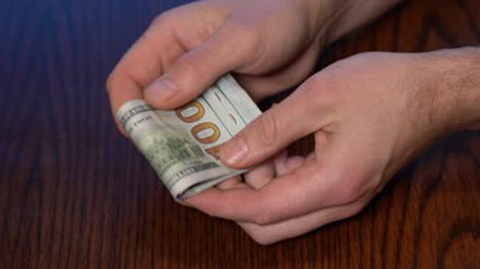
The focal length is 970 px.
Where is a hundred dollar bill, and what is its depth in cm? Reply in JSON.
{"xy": [190, 136], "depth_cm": 59.8}
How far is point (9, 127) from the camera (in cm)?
63.8
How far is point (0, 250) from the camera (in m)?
0.58
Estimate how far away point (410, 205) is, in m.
0.59
